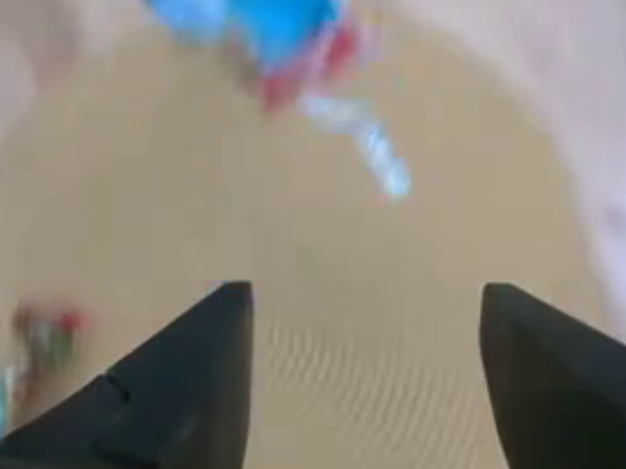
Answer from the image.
From the camera, how far is the surface at (331, 265) in centimeters?
36.9

From the camera, how far is the surface at (549, 33) in centimeters?
36.6

From the camera, how far is the surface at (572, 46) in centimeters?
36.0

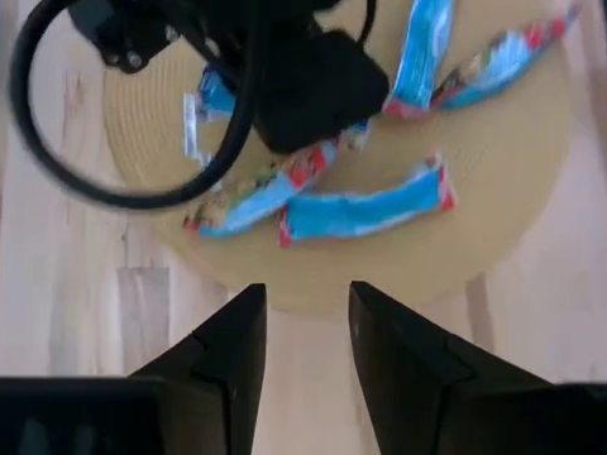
From the camera, how far is the surface at (267, 370) in centimeters?
29.2

From the camera, how far is the surface at (440, 245) in centimeters?
31.5

From the camera, how far is the surface at (474, 297) in centimeters?
31.1

